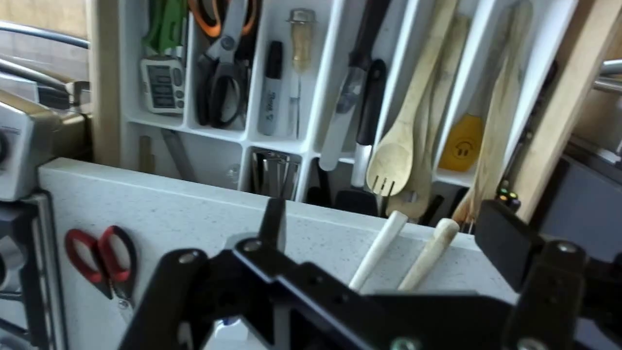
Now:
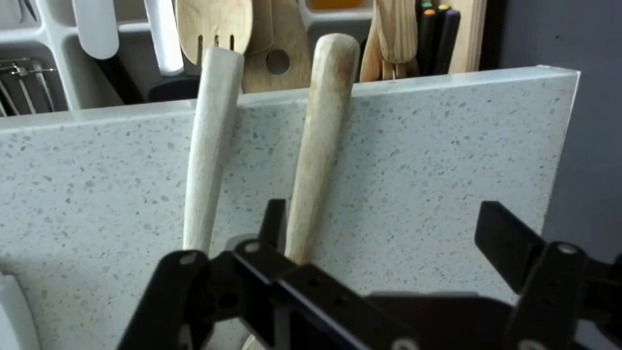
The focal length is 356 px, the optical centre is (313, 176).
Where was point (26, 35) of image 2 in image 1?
[296, 151]
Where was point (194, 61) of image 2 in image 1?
[370, 187]
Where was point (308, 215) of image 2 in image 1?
[409, 289]
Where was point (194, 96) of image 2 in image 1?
[362, 201]
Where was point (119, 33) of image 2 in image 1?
[338, 161]
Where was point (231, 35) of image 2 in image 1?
[393, 181]
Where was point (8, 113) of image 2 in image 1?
[265, 176]
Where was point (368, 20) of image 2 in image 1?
[467, 188]
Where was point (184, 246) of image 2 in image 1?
[352, 284]
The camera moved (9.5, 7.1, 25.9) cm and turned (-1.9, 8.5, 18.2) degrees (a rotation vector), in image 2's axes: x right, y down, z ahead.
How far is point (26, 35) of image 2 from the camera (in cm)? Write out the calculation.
Same point in image 1: (296, 151)
Lens distortion: small
Corrected for the turn = (296, 151) rotated by (1.9, -8.5, -18.2) degrees = (234, 154)
Disparity in x = 234 − 26 = 208 px
Pixels from centre = 234 − 313 = -79 px
Depth = (focal length × move right − pixels from centre × move ahead) ÷ disparity = (356 × 9.5 − (-79) × 25.9) ÷ 208 = (3382 − (-2046.1)) ÷ 208 = 5428.1 ÷ 208 = 26.1 cm
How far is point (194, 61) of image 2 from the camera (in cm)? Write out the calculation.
Same point in image 1: (370, 187)
Lens distortion: small
Corrected for the turn = (370, 187) rotated by (1.9, -8.5, -18.2) degrees = (316, 165)
Disparity in x = 316 − 194 = 122 px
Pixels from centre = 316 − 313 = 3 px
Depth = (focal length × move right − pixels from centre × move ahead) ÷ disparity = (356 × 9.5 − 3 × 25.9) ÷ 122 = (3382 − 77.7) ÷ 122 = 3304.3 ÷ 122 = 27.1 cm
